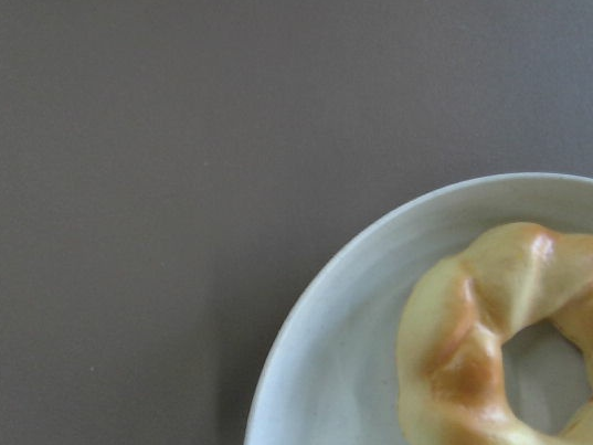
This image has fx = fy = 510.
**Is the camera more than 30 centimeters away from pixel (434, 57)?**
No

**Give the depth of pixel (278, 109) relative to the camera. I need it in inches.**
7.9 inches

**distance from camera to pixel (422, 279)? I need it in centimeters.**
18.2 centimeters

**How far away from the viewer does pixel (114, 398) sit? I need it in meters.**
0.173 meters

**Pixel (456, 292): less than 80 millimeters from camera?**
No

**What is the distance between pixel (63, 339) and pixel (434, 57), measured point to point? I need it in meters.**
0.178 meters

